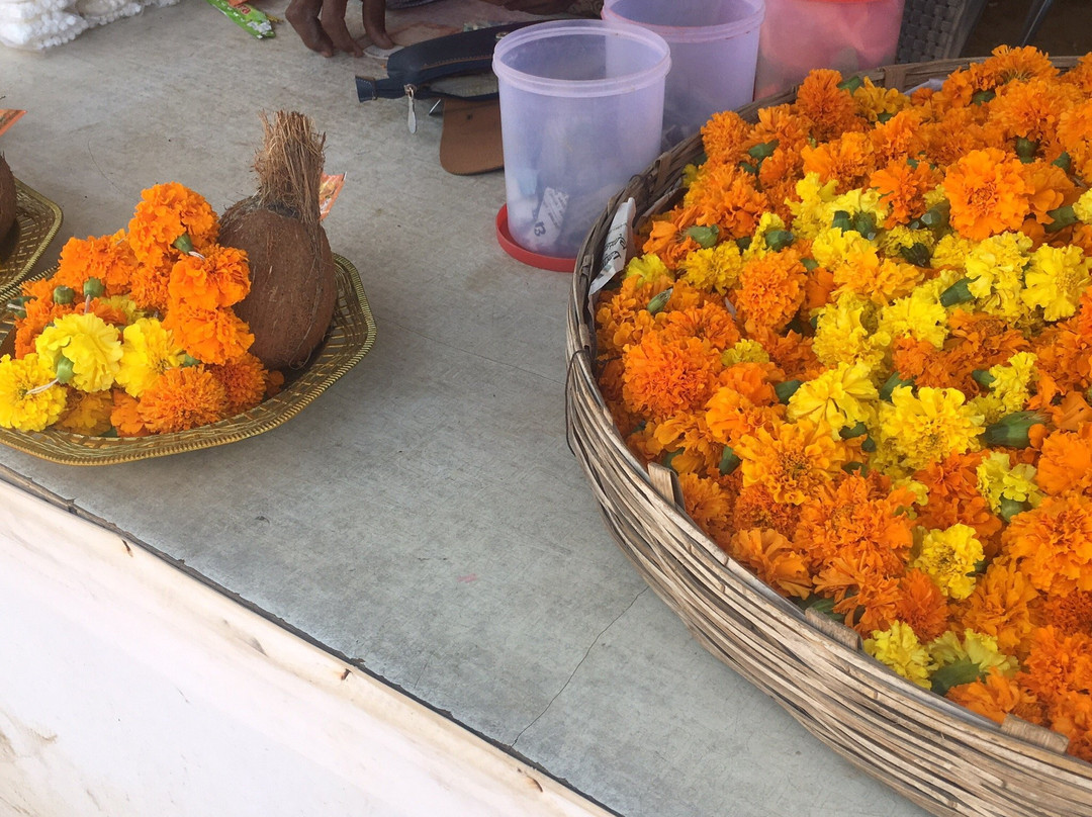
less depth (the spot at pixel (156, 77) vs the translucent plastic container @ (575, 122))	translucent plastic container @ (575, 122)
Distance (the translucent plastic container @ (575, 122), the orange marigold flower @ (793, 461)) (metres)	0.398
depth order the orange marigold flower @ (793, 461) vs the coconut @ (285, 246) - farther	coconut
